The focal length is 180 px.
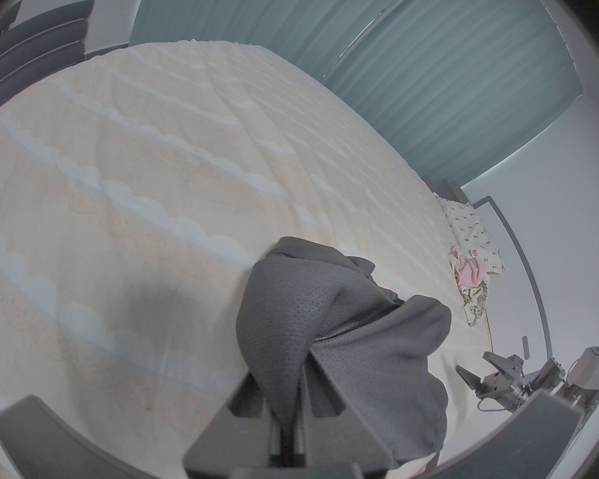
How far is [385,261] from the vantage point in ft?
0.812

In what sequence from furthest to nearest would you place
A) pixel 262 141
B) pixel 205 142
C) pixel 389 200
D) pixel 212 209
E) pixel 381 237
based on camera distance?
pixel 389 200 > pixel 381 237 > pixel 262 141 > pixel 205 142 > pixel 212 209

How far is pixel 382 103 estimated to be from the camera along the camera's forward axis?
1.154m

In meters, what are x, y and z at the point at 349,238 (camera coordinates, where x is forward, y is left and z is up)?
(0.213, -0.058, 0.001)

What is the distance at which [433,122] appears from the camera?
3.851 ft

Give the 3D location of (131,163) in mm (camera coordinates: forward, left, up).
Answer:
(99, 123, 60)

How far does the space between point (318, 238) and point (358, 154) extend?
351 mm

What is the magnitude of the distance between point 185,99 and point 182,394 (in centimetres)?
28.0

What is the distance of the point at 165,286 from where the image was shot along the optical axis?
84 mm

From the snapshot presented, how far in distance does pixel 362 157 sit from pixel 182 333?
491 millimetres

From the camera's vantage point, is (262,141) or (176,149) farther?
(262,141)

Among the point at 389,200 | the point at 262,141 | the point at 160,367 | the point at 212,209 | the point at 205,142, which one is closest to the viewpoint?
the point at 160,367

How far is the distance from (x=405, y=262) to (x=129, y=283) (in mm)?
351

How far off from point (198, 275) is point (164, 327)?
3.5 cm

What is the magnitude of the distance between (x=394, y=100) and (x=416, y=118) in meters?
0.232

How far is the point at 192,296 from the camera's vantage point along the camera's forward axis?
0.299 ft

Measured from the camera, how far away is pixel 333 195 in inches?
9.30

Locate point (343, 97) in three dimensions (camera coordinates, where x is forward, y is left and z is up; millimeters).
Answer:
(1167, -342, 1053)

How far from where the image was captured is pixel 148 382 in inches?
2.20

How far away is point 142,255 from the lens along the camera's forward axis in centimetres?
8.3

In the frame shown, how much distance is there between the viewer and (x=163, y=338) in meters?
0.071

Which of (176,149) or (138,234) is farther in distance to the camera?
(176,149)

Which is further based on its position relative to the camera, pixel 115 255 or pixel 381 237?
pixel 381 237
